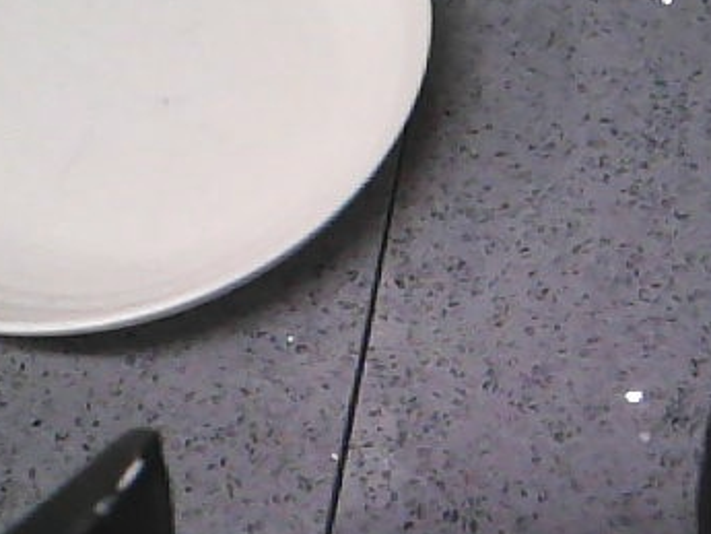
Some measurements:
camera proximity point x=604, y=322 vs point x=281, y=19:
point x=604, y=322
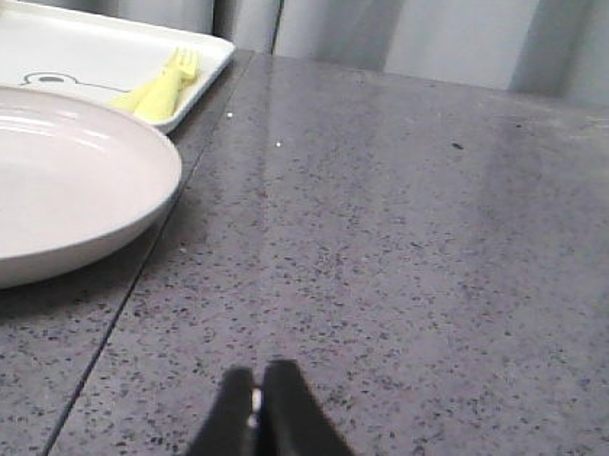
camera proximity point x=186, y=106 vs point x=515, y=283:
point x=515, y=283
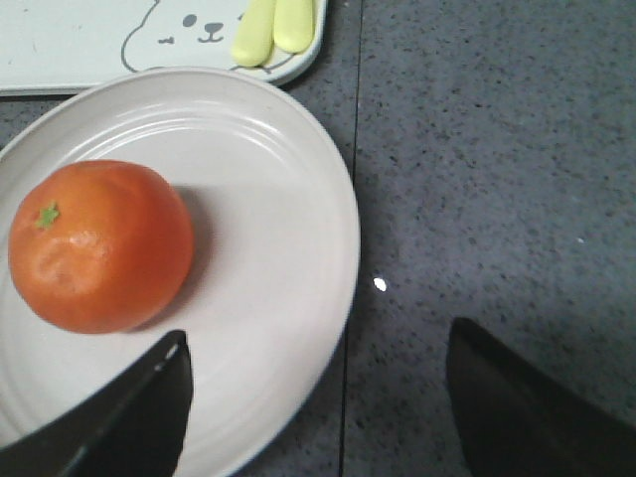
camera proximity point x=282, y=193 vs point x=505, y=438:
point x=505, y=438
